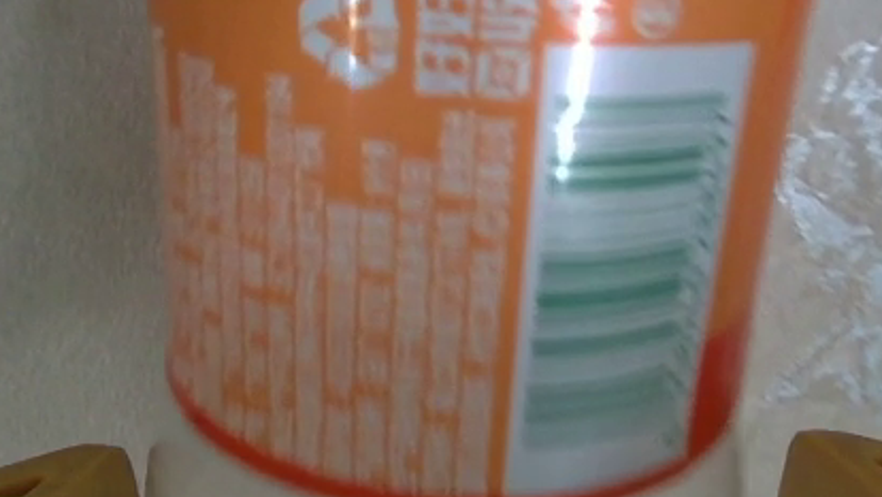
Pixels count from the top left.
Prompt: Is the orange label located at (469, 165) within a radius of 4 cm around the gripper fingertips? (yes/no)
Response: No.

